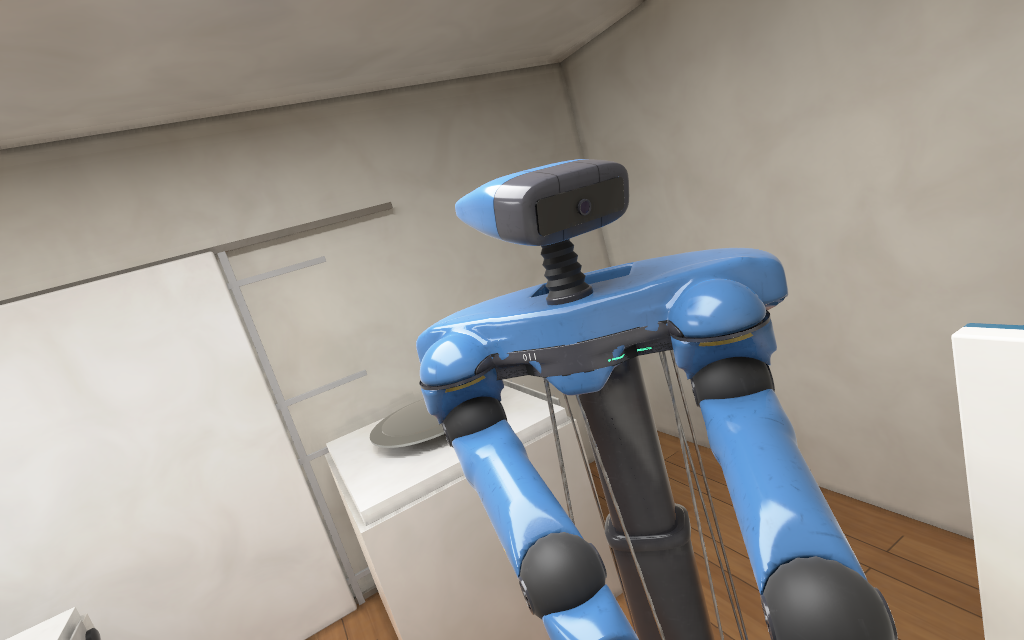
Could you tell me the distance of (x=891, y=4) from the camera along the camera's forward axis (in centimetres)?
173.4

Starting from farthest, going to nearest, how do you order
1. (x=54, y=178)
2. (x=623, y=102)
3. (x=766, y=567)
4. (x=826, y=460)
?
(x=623, y=102), (x=826, y=460), (x=54, y=178), (x=766, y=567)

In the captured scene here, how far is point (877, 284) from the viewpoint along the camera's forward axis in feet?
6.818

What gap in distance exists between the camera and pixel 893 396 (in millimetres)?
2177

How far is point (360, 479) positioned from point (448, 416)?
4.501ft

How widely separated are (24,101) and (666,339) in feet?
7.432

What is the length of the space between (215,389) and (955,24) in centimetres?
315.6

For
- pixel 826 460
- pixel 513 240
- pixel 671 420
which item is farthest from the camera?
pixel 671 420

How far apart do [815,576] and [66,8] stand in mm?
1956

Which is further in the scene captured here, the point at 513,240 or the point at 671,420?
the point at 671,420

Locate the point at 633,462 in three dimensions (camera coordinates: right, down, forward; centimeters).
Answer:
(24.1, 28.3, 101.3)

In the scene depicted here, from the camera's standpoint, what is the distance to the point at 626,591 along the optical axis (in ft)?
3.658

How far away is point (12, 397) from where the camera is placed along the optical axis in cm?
206.1

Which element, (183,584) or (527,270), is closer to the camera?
(183,584)

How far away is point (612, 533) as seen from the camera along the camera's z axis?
108.8cm

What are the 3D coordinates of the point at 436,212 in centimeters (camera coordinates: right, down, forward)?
(-43.4, -61.8, 293.5)

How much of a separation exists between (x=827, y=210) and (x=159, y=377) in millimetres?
2995

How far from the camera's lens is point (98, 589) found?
7.296ft

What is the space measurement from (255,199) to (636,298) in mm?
2328

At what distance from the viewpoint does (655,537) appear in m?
1.041

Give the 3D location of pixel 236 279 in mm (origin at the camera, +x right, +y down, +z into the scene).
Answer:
(-1344, -198, 2490)

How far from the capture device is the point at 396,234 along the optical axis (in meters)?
2.836
